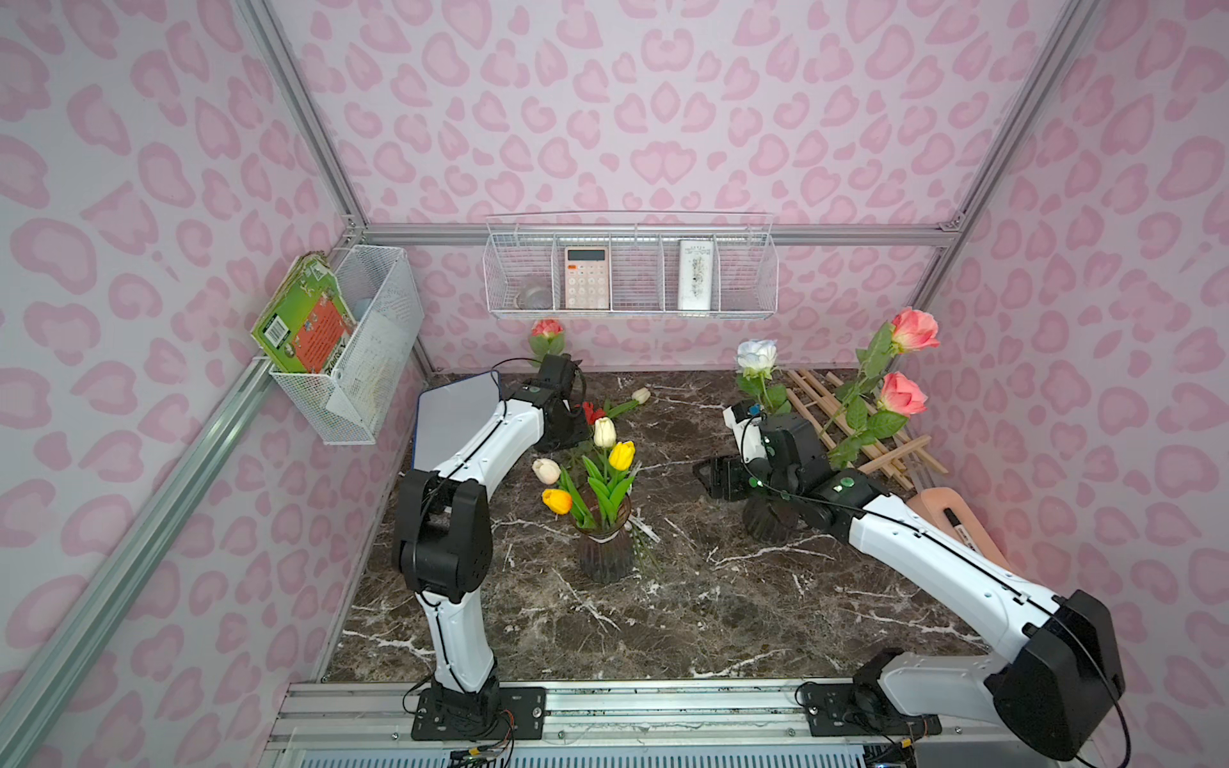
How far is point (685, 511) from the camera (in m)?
0.975
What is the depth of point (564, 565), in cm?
91.0
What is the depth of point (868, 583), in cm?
88.2
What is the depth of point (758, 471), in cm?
68.9
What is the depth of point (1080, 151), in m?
0.737
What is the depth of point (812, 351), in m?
1.227
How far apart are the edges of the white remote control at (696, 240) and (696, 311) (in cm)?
13.5
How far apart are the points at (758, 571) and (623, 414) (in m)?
0.457
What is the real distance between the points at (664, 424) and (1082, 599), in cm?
78.3
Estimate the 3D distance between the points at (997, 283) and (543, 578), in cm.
101.9
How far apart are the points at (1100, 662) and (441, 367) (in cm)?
128.9
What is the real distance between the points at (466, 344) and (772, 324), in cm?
76.9
